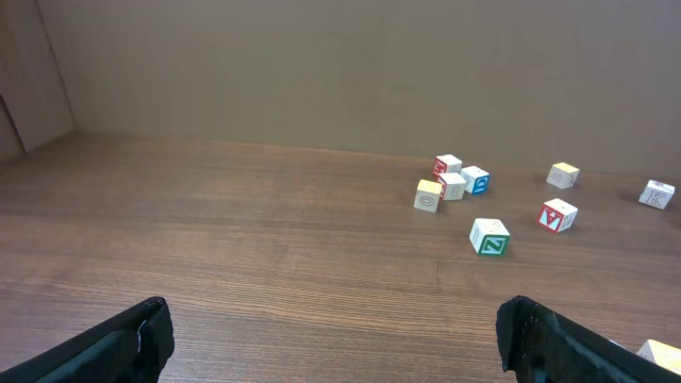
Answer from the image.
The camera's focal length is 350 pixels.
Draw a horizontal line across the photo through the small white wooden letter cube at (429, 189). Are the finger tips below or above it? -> Below
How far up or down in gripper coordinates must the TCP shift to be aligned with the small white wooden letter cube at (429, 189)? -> 4.9 inches down
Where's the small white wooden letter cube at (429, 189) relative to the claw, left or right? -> right
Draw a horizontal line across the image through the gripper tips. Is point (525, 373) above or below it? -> Below
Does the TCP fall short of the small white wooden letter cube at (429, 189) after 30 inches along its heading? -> No
